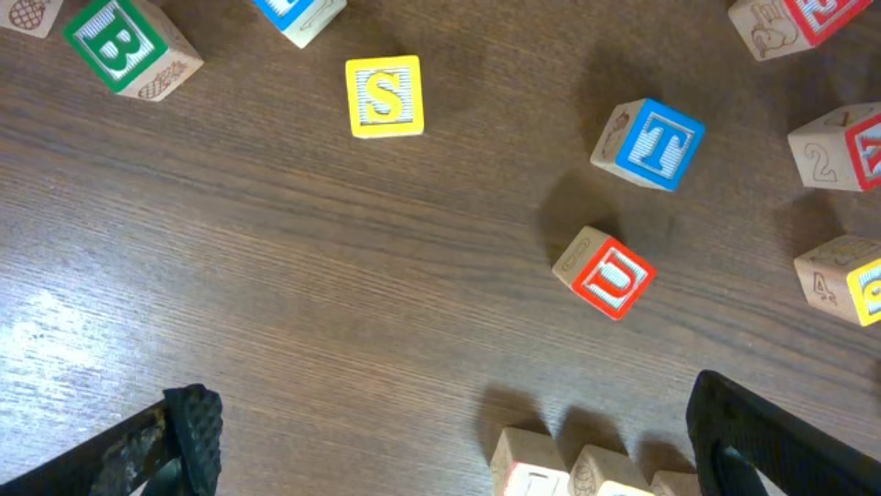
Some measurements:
1. Is the block at (600, 269) narrow enough for gripper fingers that max out at 18 mm? (Y/N)
N.
2. To drag the cube at (650, 139) across to the block at (600, 269), does it go up or down in the image?
Down.
3. From what you can see, is the cube at (650, 139) too wide to fit between fingers opened to 20 mm? (Y/N)
Y.
